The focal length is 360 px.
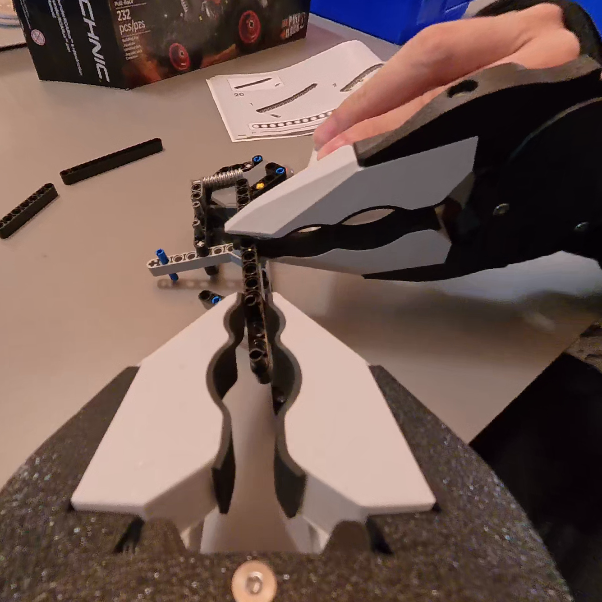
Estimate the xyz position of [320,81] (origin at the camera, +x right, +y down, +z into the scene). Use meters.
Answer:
(0.015, -0.221, 0.403)

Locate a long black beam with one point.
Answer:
(255, 315)

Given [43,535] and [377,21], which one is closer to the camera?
[43,535]

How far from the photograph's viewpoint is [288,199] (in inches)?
6.08

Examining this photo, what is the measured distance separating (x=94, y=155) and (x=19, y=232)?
0.099 meters

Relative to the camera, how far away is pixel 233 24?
42.0 cm

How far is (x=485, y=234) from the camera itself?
17.4 cm

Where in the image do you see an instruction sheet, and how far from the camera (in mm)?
(273, 105), 382 mm

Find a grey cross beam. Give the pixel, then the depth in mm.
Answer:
(194, 260), 200 mm

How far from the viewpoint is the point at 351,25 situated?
54.9cm

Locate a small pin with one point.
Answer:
(210,298)

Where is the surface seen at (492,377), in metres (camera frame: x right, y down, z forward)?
(0.104, 0.045, 0.215)

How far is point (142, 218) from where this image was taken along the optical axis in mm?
255

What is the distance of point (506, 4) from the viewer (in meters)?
0.180

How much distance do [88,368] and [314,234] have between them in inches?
5.34

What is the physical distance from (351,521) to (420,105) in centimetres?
15.2

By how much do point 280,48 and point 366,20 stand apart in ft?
0.447

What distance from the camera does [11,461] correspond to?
0.142 m

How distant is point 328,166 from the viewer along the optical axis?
0.491ft

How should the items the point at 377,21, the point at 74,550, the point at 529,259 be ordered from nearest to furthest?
the point at 74,550 < the point at 529,259 < the point at 377,21
